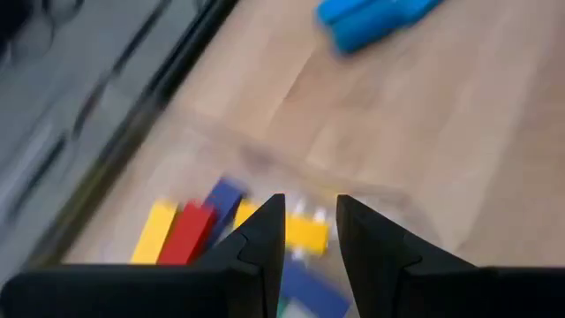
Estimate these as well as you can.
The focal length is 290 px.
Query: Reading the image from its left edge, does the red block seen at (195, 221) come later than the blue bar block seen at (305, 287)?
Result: no
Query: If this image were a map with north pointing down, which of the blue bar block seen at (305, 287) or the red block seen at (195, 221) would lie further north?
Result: the blue bar block
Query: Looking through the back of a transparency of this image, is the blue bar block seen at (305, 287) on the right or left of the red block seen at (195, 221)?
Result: left
